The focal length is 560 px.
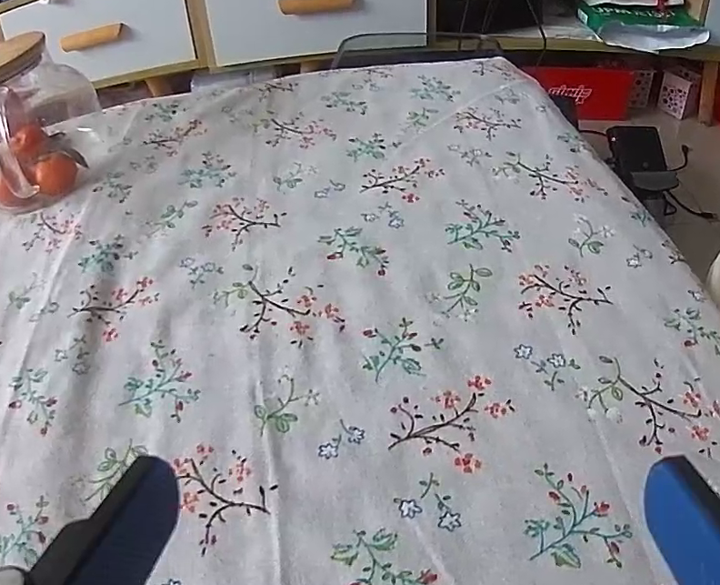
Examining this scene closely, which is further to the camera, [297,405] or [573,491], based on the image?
[297,405]

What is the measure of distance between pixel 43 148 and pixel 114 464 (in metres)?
0.277

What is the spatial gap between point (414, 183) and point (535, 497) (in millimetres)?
240

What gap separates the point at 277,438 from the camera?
0.846ft

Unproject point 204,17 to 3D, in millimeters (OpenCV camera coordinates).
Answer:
(-264, -451, 820)

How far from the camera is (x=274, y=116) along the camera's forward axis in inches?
18.71

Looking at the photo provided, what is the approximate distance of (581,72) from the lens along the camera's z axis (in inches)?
38.79

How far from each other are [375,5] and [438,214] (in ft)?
2.032

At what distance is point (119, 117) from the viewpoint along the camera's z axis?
49.8 cm

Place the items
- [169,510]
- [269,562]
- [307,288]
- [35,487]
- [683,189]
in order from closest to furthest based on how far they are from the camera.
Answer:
[169,510], [269,562], [35,487], [307,288], [683,189]

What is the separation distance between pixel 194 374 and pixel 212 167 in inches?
7.89

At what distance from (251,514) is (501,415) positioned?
12.5 cm

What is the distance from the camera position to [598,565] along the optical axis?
19.6cm

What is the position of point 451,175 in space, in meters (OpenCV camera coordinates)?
(0.065, -0.085, 0.395)

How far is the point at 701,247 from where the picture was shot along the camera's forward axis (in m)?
0.783

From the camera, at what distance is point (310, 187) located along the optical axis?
0.397 metres

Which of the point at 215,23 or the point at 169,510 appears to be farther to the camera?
the point at 215,23

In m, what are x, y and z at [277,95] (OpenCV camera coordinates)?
(-0.079, -0.184, 0.499)

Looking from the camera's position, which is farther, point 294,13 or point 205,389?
point 294,13

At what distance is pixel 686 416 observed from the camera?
240 millimetres

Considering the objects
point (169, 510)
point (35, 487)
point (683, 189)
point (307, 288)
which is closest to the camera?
point (169, 510)

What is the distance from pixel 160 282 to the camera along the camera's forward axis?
341mm

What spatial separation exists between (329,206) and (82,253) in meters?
0.179
